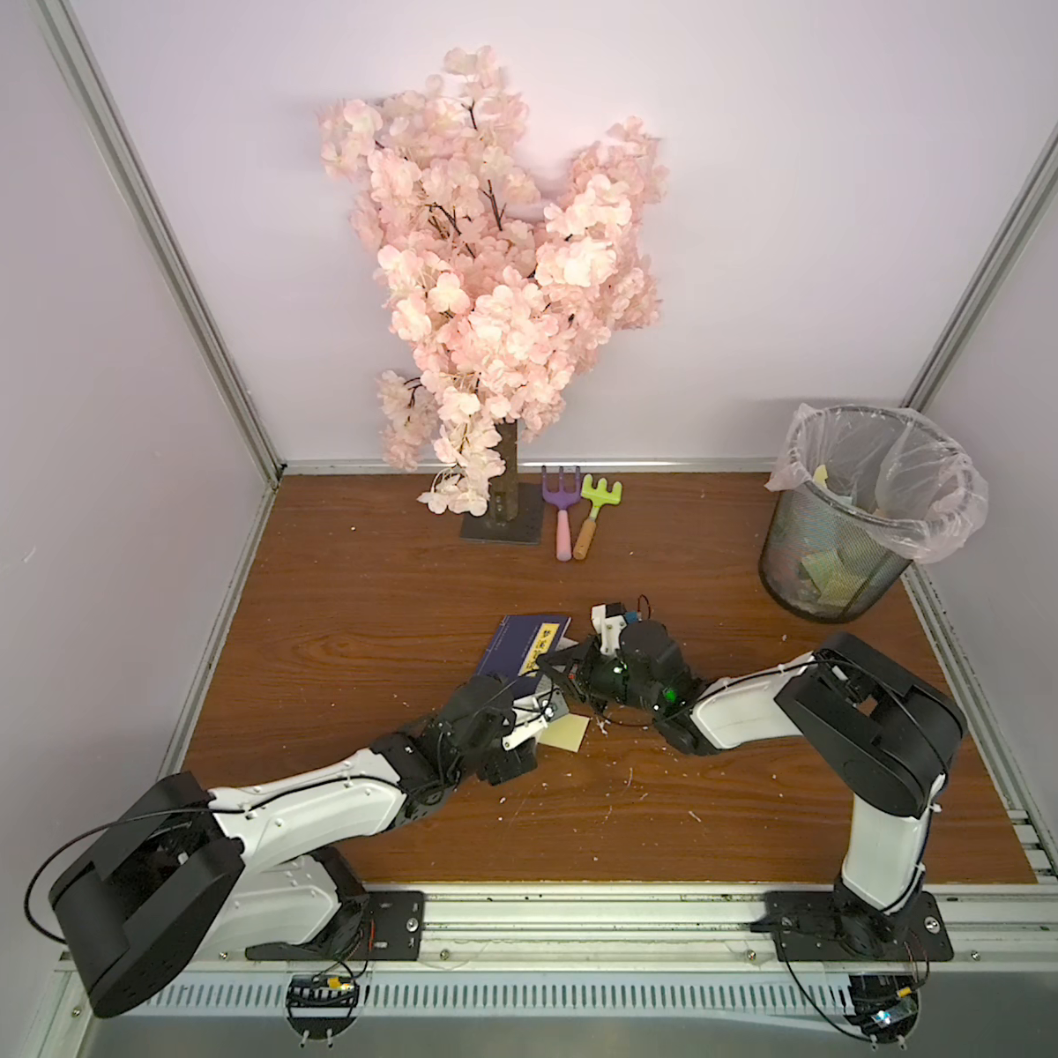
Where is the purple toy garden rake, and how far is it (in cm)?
(562, 498), 118.7 cm
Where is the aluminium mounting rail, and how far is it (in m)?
(480, 955), 0.740 m
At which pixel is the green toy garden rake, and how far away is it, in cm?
(597, 497), 118.7 cm
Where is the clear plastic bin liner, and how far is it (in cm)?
(897, 476), 94.9 cm
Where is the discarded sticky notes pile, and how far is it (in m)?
(838, 585), 0.917 m
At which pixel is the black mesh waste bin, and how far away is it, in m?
(820, 559), 0.941 m
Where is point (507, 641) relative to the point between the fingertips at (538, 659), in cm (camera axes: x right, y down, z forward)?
-4.7, -1.1, 7.5
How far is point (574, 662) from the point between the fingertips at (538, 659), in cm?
10.2
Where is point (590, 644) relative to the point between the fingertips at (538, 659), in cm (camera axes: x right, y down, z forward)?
6.8, -3.4, -7.5
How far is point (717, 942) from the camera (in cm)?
74.2
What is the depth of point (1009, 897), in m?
0.776
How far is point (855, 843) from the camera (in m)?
0.607
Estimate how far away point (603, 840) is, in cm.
81.4
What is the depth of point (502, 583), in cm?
108.1
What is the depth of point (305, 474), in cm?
127.2
